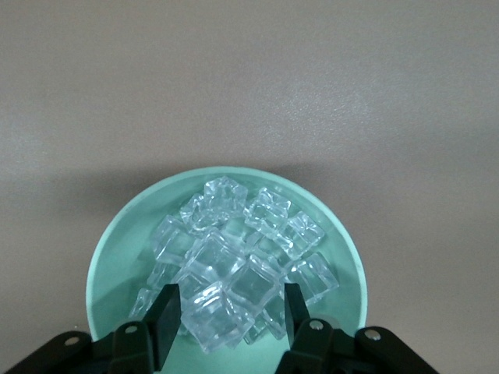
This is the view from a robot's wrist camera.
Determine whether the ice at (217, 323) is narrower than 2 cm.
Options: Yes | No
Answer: No
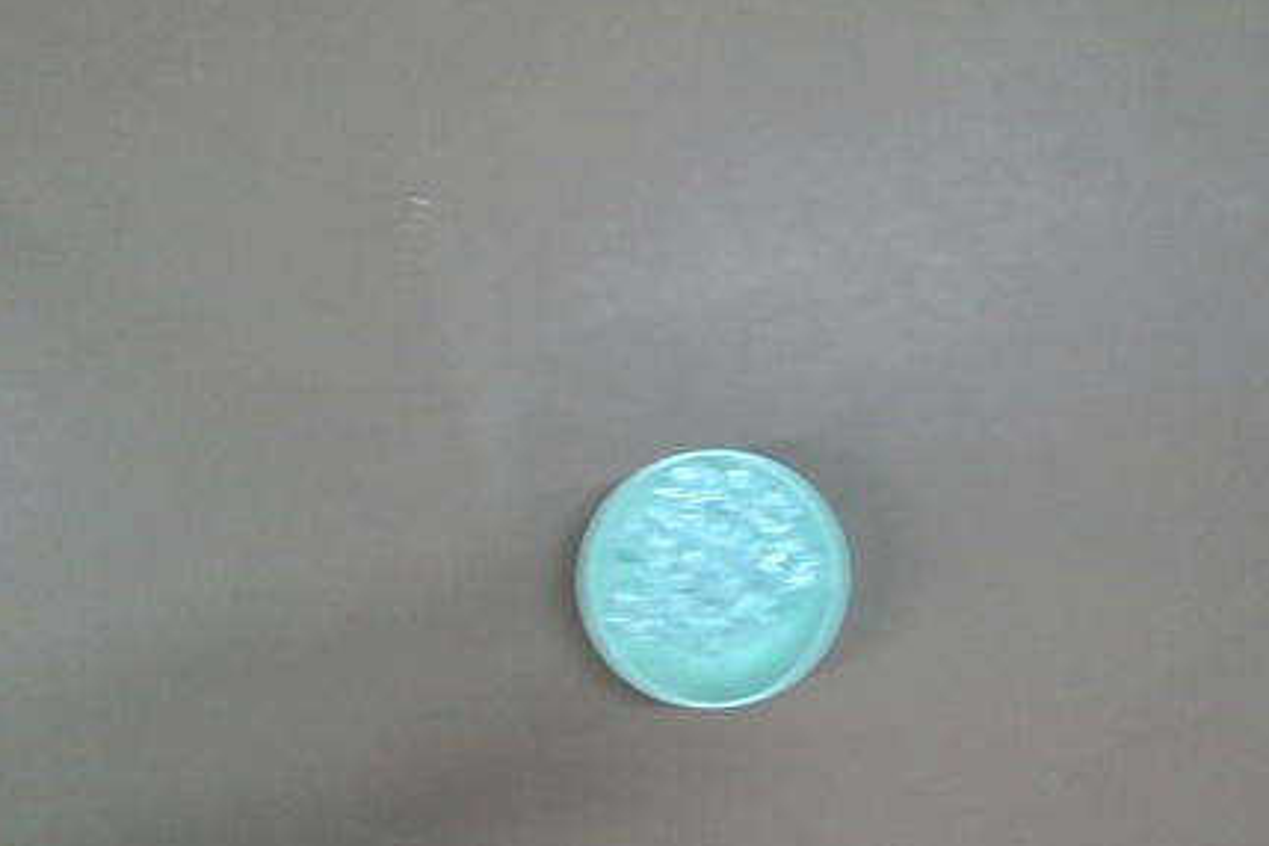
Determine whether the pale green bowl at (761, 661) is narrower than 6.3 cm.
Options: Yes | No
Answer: No
